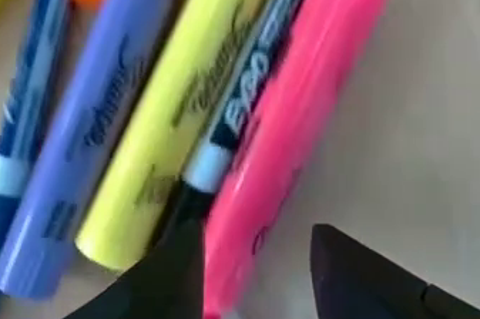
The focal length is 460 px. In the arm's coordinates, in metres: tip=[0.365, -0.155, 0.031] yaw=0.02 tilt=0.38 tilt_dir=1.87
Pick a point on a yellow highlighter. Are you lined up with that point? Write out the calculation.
Yellow highlighter: pixel (180, 94)
Where the gripper would land: (267, 242)
Error right in the image ≈ -0.021 m
Error up in the image ≈ 0.037 m
Image right, in the arm's axes = (cos(yaw), sin(yaw)) = (cos(0.02), sin(0.02)) = (1.000, 0.020)
Image up, in the arm's axes = (-sin(yaw), cos(yaw)) = (-0.020, 1.000)
Move = error right · image right + error up · image up = -0.021 · (1.000, 0.020) + 0.037 · (-0.020, 1.000) = (-0.022, 0.037) m
Goal = tip + move = (0.365, -0.155) + (-0.022, 0.037) = (0.343, -0.118) m
Length of the move = √((-0.022)² + 0.037²) = 0.043 m
Lined up (within 0.02 m)? 0.043 ≥ 0.02, so no
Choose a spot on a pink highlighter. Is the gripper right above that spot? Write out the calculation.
Pink highlighter: pixel (285, 121)
Where the gripper would land: (267, 242)
Error right in the image ≈ 0.005 m
Error up in the image ≈ 0.031 m
Image right, in the arm's axes = (cos(yaw), sin(yaw)) = (cos(0.02), sin(0.02)) = (1.000, 0.020)
Image up, in the arm's axes = (-sin(yaw), cos(yaw)) = (-0.020, 1.000)
Move = error right · image right + error up · image up = 0.005 · (1.000, 0.020) + 0.031 · (-0.020, 1.000) = (0.004, 0.031) m
Goal = tip + move = (0.365, -0.155) + (0.004, 0.031) = (0.369, -0.124) m
Length of the move = √(0.004² + 0.031²) = 0.031 m
Lined up (within 0.02 m)? 0.031 ≥ 0.02, so no
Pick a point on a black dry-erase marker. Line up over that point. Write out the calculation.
Black dry-erase marker: pixel (242, 94)
Where the gripper would land: (267, 242)
Error right in the image ≈ -0.005 m
Error up in the image ≈ 0.038 m
Image right, in the arm's axes = (cos(yaw), sin(yaw)) = (cos(0.02), sin(0.02)) = (1.000, 0.020)
Image up, in the arm's axes = (-sin(yaw), cos(yaw)) = (-0.020, 1.000)
Move = error right · image right + error up · image up = -0.005 · (1.000, 0.020) + 0.038 · (-0.020, 1.000) = (-0.006, 0.038) m
Goal = tip + move = (0.365, -0.155) + (-0.006, 0.038) = (0.359, -0.117) m
Length of the move = √((-0.006)² + 0.038²) = 0.038 m
Lined up already (within 0.02 m)? 0.038 ≥ 0.02, so no
